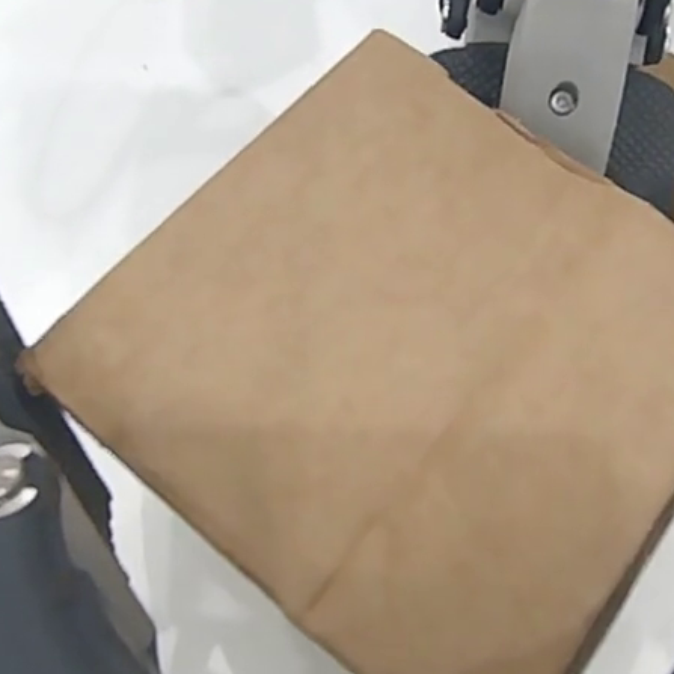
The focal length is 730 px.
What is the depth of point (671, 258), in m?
0.107
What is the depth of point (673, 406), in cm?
9.8
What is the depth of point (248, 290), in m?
0.103
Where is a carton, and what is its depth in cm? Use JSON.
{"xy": [397, 441], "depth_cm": 9.4}
